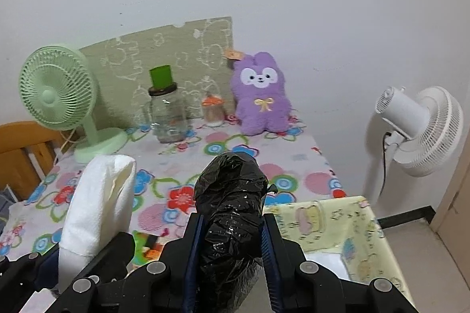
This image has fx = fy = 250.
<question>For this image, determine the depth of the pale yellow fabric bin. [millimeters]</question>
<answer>about 238 mm</answer>
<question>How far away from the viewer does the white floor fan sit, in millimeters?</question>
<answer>about 545 mm</answer>
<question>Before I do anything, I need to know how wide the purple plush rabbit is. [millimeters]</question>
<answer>about 129 mm</answer>
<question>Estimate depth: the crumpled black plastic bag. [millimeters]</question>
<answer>about 102 mm</answer>
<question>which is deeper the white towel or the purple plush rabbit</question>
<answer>the purple plush rabbit</answer>
